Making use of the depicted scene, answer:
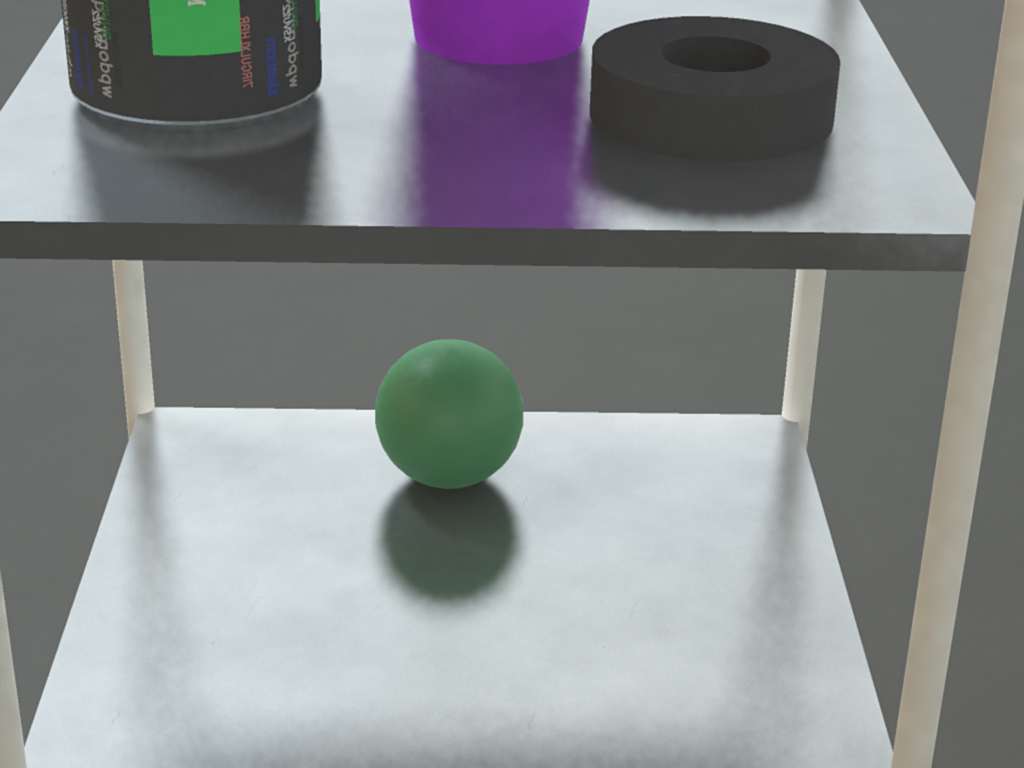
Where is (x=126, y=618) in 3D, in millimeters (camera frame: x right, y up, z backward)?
(-132, -80, -639)

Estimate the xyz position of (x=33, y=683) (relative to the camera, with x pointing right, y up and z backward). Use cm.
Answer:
(-23.7, -14.8, -92.2)

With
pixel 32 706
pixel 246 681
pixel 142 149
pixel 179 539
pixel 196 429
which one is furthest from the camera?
pixel 32 706

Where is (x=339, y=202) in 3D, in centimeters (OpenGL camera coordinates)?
(-4.5, 4.7, -48.6)

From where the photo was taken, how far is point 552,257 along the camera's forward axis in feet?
1.569

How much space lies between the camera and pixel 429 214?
18.92 inches

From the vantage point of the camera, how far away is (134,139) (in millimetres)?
523

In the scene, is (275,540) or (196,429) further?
(196,429)

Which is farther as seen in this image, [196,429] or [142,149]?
[196,429]

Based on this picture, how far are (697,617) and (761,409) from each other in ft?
1.791

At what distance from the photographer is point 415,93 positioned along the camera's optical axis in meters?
0.560

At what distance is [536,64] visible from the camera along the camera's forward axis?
0.586 m

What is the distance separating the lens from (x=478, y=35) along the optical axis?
0.580 meters

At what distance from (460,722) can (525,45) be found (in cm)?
21.5

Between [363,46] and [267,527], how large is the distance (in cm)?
19.1

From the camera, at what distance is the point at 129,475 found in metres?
0.720

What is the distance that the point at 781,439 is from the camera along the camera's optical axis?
754mm

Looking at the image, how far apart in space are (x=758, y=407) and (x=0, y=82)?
33.33 inches

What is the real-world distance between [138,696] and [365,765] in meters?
0.082

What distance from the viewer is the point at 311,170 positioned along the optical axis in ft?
1.658

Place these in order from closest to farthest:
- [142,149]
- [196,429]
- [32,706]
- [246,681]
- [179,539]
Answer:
1. [142,149]
2. [246,681]
3. [179,539]
4. [196,429]
5. [32,706]

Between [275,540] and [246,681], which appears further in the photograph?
[275,540]

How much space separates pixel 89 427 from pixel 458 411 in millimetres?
521
